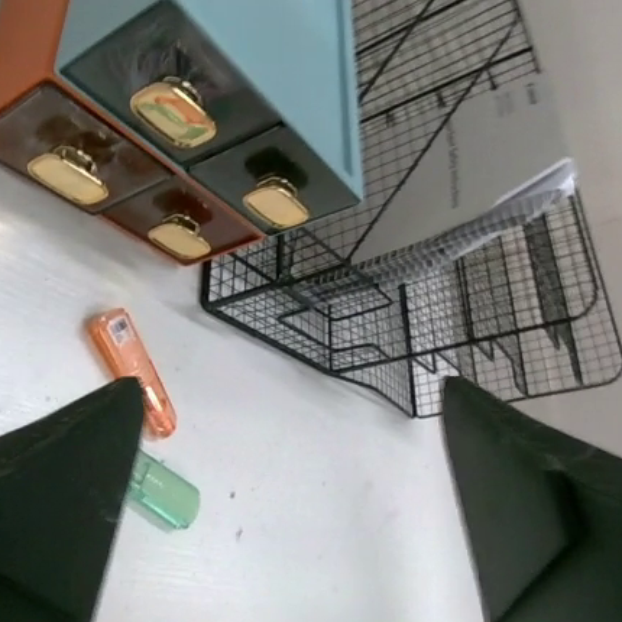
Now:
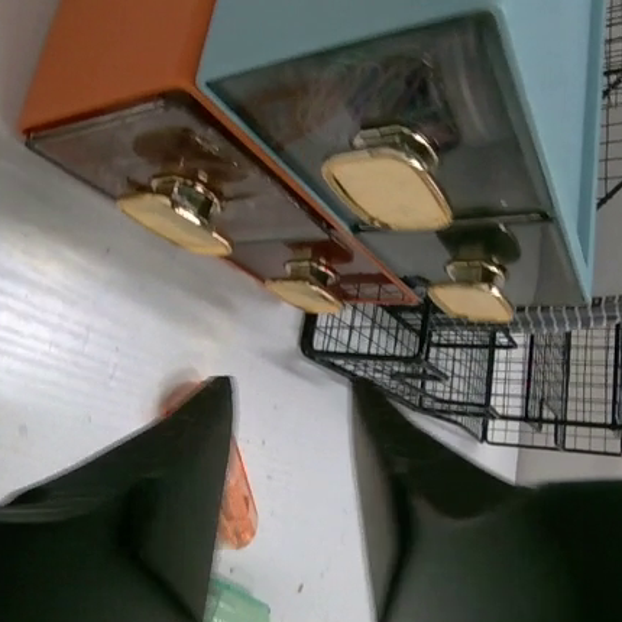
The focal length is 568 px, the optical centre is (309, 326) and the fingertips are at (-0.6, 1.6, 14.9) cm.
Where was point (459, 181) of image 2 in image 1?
[232, 119]
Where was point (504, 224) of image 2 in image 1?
[277, 147]
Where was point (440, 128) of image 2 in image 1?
[206, 85]
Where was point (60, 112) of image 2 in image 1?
out of view
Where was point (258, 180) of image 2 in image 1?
[119, 146]
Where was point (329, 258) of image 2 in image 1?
[193, 215]
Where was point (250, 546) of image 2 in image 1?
[174, 438]
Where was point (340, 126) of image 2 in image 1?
[141, 86]
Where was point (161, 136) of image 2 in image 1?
[50, 121]
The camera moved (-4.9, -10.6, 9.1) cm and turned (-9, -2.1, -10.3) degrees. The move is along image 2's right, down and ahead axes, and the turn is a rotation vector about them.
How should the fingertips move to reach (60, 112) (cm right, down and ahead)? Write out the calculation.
In image 1: out of view, so can't triangulate
Estimated depth ≈ 16.2 cm
Right of the camera = (x − centre x) × depth / focal length = (60 − 309) × 16.2 / 568 = -7.1 cm
Down from the camera = (y − centre y) × depth / focal length = (112 − 326) × 16.2 / 568 = -6.1 cm
Offset = (right, down, depth) − fingertips = (-7.1, -6.1, 16.2) − (-0.6, 1.6, 14.9) = (-6.5, -7.7, 1.3) cm
Between the fingers? no
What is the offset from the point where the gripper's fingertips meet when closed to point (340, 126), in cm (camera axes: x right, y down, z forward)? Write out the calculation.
In image 1: (141, 86)
Lens distortion: small
Corrected for the turn = (141, 86) rotated by (9, 2.1, 10.3) degrees = (207, -52)
Shift in y = -52 − 126 = -178 px
Pixels from centre = -52 − 326 = -378 px
Depth = (focal length × move down − pixels from centre × move ahead) / shift = (568 × (-10.6) − (-378) × 9.1) / (-178) = (-6020.8 − (-3439.8)) / (-178) = -2581 / (-178) = 14.5 cm
Right of the camera = (x − centre x) × depth / focal length = (340 − 309) × 14.5 / 568 = 0.8 cm
Down from the camera = (y − centre y) × depth / focal length = (126 − 326) × 14.5 / 568 = -5.1 cm
Offset = (right, down, depth) − fingertips = (0.8, -5.1, 14.5) − (-0.6, 1.6, 14.9) = (1.4, -6.7, -0.4) cm
Between the fingers? no
